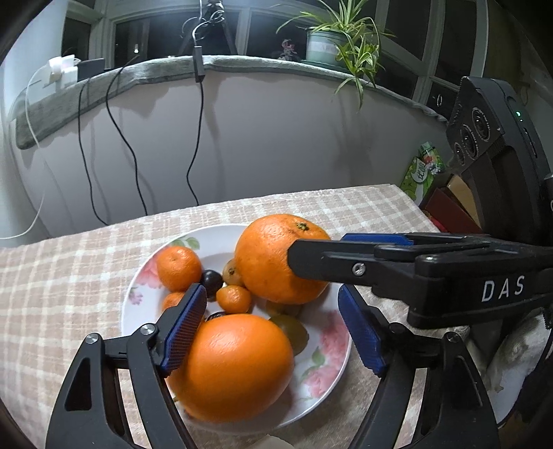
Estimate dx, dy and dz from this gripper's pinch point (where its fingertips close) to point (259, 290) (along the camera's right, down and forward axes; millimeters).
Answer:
(-8, 5, 3)

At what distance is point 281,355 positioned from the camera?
9.6 centimetres

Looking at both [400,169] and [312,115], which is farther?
[400,169]

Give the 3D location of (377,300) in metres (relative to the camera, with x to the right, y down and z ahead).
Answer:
(0.111, 0.074, 0.195)

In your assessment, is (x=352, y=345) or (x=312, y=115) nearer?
(x=352, y=345)

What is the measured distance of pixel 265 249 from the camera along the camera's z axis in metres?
0.13

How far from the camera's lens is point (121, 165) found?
0.33m

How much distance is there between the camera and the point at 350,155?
0.53m

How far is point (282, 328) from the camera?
5.41 inches

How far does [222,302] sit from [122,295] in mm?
107

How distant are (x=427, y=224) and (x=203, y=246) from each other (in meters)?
0.36

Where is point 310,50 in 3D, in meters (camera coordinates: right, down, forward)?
(0.095, -0.440, 0.378)

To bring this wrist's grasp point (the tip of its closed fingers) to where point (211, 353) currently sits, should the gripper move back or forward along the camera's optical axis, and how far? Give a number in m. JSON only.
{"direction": "back", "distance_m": 0.047}

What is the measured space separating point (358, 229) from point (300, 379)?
8.25 inches

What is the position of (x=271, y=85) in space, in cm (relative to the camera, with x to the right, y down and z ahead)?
(-0.2, -27.3, 33.5)

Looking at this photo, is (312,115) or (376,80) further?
(376,80)

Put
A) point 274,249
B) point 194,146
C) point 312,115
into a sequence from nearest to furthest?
point 274,249
point 194,146
point 312,115

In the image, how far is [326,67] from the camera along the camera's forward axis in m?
0.37

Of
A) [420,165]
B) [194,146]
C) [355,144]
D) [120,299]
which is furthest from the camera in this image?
[420,165]

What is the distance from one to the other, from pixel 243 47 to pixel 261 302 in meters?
1.14

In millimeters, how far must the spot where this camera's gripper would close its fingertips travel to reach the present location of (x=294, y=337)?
46

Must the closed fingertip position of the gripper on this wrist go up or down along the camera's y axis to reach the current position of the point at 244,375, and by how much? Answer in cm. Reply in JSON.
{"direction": "down", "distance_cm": 3.1}

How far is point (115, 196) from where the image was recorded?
1.186 feet

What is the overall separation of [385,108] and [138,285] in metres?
0.64

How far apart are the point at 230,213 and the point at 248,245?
138 mm

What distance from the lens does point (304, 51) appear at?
31.38 inches

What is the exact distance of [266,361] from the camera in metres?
0.09
